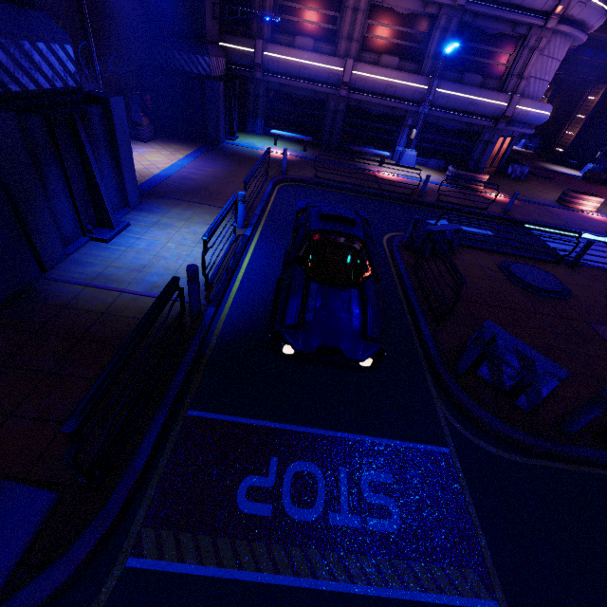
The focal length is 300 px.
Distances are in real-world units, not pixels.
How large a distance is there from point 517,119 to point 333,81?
1127cm

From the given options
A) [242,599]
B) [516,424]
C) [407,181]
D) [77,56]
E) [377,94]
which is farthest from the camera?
[377,94]

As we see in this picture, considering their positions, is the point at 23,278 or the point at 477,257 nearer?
the point at 23,278

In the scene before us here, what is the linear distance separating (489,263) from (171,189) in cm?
1121

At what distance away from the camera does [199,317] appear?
19.5 feet

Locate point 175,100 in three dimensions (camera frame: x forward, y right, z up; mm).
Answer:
(15211, -6393, 10196)

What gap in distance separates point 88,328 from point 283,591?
191 inches

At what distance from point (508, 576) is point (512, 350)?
130 inches

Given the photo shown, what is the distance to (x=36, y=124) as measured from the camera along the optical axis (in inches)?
221

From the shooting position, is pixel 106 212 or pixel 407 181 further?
pixel 407 181

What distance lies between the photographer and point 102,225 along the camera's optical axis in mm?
7629

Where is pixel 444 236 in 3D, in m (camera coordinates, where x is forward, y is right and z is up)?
(9.66, 4.48, 2.13)

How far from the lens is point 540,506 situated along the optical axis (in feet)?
14.3

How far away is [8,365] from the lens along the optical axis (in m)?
4.50

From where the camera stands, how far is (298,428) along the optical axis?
4695mm

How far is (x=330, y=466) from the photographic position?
4.33m

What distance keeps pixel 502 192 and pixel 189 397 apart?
21.5 meters

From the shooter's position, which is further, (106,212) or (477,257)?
(477,257)

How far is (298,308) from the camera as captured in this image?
5129mm

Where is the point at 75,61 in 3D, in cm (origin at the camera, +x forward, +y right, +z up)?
(682, -513, 545)

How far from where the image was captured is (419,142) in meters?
20.2

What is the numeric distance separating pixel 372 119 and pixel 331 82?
3.57 metres

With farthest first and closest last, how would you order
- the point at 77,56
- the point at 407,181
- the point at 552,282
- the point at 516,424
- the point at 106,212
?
1. the point at 407,181
2. the point at 77,56
3. the point at 552,282
4. the point at 106,212
5. the point at 516,424
